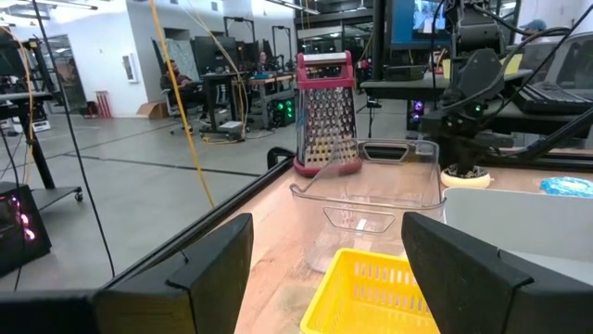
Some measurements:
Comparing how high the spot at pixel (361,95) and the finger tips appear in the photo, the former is higher.
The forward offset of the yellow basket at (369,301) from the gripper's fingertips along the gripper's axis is 15.3cm.
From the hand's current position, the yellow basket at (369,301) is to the right.
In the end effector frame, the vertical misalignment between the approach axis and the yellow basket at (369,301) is 18.2cm down.
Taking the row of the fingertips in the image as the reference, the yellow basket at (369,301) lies below it.
